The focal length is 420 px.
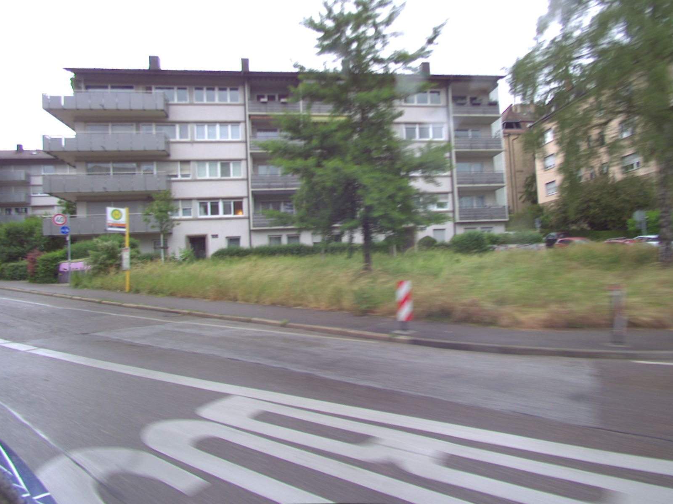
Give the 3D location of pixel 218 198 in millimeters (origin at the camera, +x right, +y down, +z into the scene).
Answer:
(-8771, -3859, 31403)

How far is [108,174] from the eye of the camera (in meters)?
29.0

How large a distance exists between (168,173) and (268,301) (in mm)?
23527

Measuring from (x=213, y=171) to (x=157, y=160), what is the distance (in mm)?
4030

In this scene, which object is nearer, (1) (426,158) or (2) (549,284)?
(2) (549,284)

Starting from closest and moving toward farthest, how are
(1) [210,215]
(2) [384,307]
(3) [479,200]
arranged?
(2) [384,307] < (1) [210,215] < (3) [479,200]

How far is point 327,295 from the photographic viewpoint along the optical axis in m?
10.9

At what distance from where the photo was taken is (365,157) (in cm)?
1298

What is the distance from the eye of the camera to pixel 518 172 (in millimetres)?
65562

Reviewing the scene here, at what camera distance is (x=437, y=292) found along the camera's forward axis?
923 centimetres

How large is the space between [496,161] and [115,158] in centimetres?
2997

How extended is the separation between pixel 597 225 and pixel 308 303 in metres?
40.6

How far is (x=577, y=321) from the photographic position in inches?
302

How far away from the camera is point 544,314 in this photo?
8129 millimetres

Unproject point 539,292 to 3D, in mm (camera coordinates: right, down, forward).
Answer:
(4690, 902, 9625)

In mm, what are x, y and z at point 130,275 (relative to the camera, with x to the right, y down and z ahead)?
(-8359, 915, 17106)

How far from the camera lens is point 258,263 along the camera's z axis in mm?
14826

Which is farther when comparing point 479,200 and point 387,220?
point 479,200

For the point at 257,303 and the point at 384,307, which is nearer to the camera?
the point at 384,307

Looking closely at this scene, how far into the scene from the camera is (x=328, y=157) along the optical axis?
13.2 m

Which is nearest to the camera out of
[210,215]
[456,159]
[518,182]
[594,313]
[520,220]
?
[594,313]

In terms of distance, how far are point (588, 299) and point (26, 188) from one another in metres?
67.8

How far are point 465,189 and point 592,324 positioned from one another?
2889 cm
